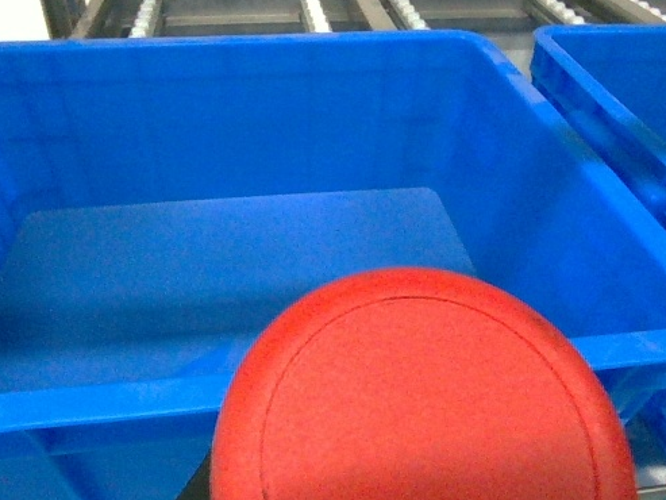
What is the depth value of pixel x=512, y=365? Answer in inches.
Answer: Maybe 2.7 in.
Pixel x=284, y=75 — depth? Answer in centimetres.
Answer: Maybe 43.8 cm.
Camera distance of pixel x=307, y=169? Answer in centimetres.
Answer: Approximately 50.3 cm.
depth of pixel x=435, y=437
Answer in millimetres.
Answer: I'd say 62 mm.
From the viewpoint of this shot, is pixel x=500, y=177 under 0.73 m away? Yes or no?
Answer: yes
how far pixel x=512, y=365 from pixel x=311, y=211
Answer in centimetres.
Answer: The distance is about 44.3 cm.
